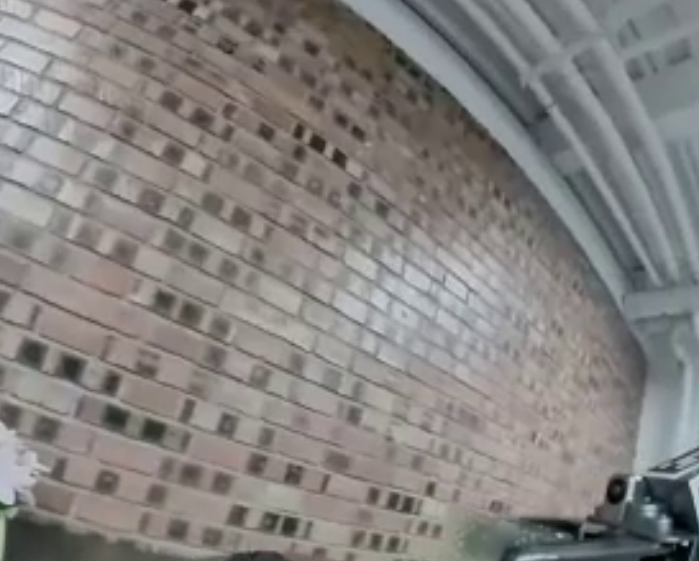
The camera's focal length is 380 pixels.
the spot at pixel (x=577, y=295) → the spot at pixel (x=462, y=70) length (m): 1.162
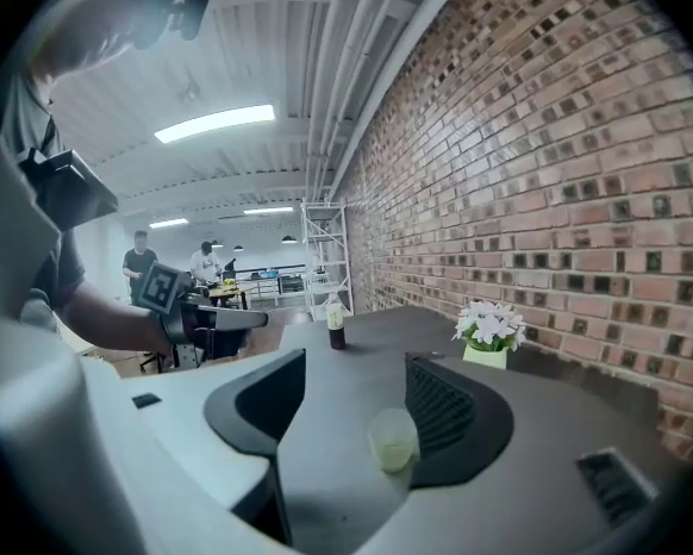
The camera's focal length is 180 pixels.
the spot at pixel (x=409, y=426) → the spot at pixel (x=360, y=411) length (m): 0.175
